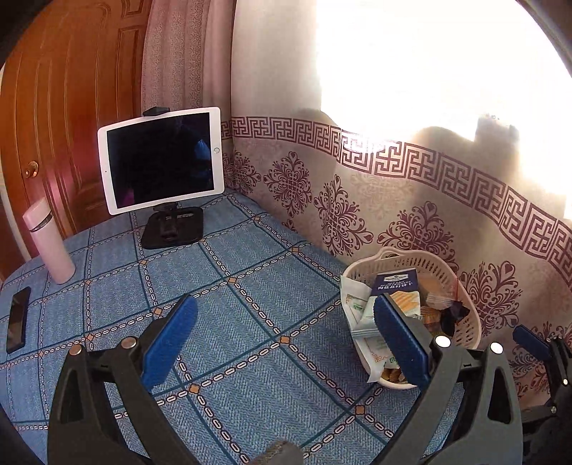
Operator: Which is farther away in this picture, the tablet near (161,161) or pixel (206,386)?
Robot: I think the tablet near (161,161).
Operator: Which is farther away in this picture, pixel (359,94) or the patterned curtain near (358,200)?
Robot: I think the patterned curtain near (358,200).
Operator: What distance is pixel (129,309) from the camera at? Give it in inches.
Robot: Pixel (129,309) sits about 10.1 inches away.
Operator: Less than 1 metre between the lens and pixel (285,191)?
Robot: yes
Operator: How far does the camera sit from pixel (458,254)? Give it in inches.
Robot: 9.2 inches.
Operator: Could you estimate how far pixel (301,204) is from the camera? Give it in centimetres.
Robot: Somewhere near 45.7 centimetres.
